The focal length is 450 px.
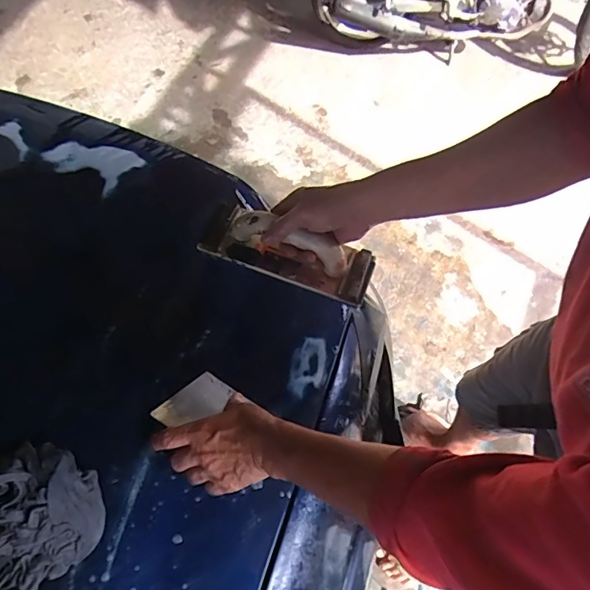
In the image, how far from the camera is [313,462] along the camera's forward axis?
1.402ft

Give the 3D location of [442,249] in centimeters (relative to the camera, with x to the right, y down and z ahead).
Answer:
(74.2, -22.9, 226.2)

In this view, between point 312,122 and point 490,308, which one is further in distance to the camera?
point 312,122

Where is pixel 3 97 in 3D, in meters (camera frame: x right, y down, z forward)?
(-0.648, -0.440, 1.003)

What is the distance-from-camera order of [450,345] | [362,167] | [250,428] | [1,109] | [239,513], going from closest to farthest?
[250,428], [239,513], [1,109], [450,345], [362,167]

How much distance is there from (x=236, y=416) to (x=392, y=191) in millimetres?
308

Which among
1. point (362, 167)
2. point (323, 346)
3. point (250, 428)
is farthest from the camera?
point (362, 167)

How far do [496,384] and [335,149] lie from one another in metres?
2.105

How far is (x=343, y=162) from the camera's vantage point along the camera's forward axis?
252.5cm

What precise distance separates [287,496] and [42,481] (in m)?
0.287

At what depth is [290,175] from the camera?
2522 mm

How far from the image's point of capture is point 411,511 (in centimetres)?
34.5

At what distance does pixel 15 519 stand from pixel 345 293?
0.448 m

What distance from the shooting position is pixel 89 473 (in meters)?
0.531

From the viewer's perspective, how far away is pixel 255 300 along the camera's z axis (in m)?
0.729

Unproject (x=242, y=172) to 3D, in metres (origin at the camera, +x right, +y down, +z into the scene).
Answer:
(-0.304, -0.706, 2.597)

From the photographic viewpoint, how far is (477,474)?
1.113 ft

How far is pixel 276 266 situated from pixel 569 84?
37.0 cm

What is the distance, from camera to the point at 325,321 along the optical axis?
2.464 ft

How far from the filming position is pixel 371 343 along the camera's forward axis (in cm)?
80.0

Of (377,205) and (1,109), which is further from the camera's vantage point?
(1,109)

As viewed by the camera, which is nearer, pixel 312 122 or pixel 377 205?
pixel 377 205

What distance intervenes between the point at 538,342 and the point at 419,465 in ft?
1.381
